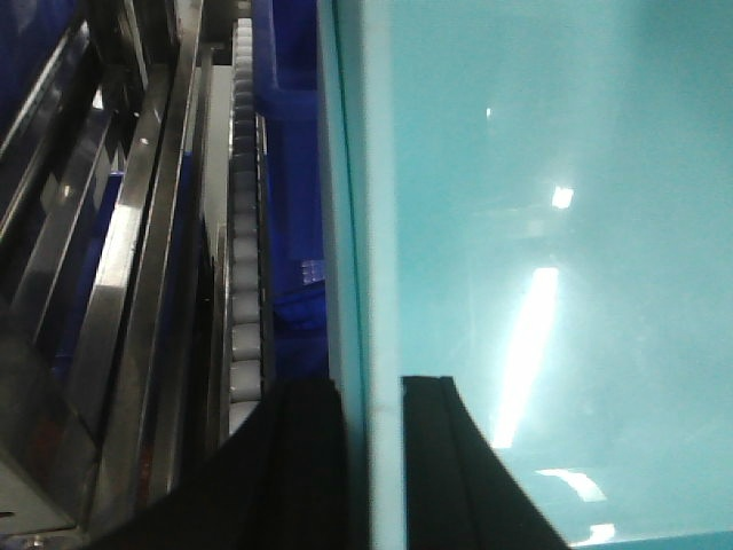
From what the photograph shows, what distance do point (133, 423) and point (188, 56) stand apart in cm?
53.3

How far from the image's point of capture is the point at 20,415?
26.1cm

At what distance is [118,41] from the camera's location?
70.3cm

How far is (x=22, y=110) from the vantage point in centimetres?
52.2

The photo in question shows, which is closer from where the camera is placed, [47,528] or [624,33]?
[624,33]

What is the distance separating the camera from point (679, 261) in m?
0.204

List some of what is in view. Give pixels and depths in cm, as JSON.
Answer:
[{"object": "pale sky-blue bin", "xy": [551, 229], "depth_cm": 20.5}]

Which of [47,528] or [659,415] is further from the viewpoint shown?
[47,528]

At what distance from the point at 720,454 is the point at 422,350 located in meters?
0.109

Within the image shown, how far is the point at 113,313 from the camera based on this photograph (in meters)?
0.427

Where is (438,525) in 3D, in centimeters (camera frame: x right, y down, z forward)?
(1.0, 3.3, 6.8)

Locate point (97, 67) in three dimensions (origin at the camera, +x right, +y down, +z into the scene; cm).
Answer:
(-30.8, -22.1, 69.0)

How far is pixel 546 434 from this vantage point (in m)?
0.193

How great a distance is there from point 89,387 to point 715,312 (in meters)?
0.356

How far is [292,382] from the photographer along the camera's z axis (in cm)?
10.3

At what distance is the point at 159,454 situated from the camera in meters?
0.387

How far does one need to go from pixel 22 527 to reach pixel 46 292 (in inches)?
7.26
